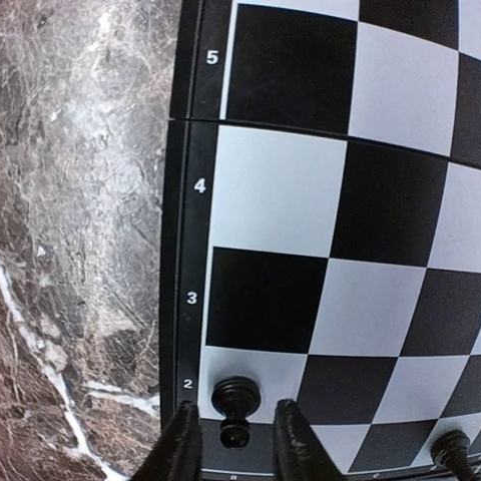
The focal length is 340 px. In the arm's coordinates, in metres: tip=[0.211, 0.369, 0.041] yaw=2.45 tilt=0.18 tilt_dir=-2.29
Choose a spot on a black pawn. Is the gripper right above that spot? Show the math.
Black pawn: pixel (235, 395)
Where the gripper would land: (237, 415)
Error right in the picture ≈ -0.001 m
Error up in the picture ≈ 0.004 m
Picture right, in the arm's axes = (cos(yaw), sin(yaw)) = (cos(2.45), sin(2.45)) = (-0.770, 0.638)
Picture up, in the arm's axes = (-sin(yaw), cos(yaw)) = (-0.638, -0.770)
Move = error right × picture right + error up × picture up = -0.001 × (-0.770, 0.638) + 0.004 × (-0.638, -0.770) = (-0.002, -0.004) m
New position = tip + move = (0.211, 0.369) + (-0.002, -0.004) = (0.209, 0.365) m
Length of the move = √((-0.002)² + (-0.004)²) = 0.004 m
Lined up (within 0.02 m)? 0.004 < 0.02, so yes
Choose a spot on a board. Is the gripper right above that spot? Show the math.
Board: pixel (364, 197)
Where the gripper would land: (237, 415)
Error right in the picture ≈ 0.034 m
Error up in the picture ≈ 0.063 m
Picture right, in the arm's axes = (cos(yaw), sin(yaw)) = (cos(2.45), sin(2.45)) = (-0.770, 0.638)
Picture up, in the arm's axes = (-sin(yaw), cos(yaw)) = (-0.638, -0.770)
Move = error right × picture right + error up × picture up = 0.034 × (-0.770, 0.638) + 0.063 × (-0.638, -0.770) = (-0.066, -0.027) m
New position = tip + move = (0.211, 0.369) + (-0.066, -0.027) = (0.145, 0.342) m
Length of the move = √((-0.066)² + (-0.027)²) = 0.071 m
Lined up (within 0.02 m)? 0.071 ≥ 0.02, so no
